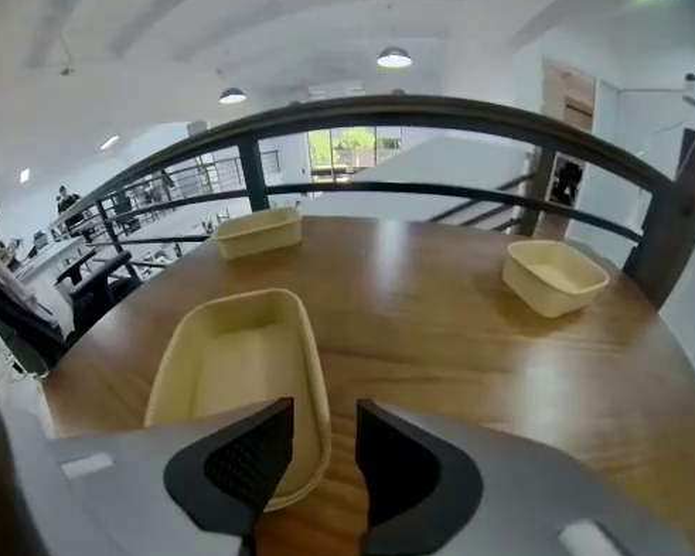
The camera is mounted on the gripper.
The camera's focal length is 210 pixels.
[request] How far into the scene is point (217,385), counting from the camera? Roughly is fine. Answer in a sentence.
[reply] In this image, the depth of point (217,385) is roughly 14 cm.
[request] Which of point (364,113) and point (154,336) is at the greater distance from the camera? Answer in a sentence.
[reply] Of point (364,113) and point (154,336), the camera is farther from point (364,113).
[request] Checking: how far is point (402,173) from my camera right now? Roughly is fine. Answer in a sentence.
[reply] The depth of point (402,173) is 185 cm.
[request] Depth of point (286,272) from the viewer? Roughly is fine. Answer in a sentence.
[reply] The distance between the lens and point (286,272) is 31 cm.
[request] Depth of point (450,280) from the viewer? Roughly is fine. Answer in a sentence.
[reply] The picture puts point (450,280) at a depth of 28 cm.
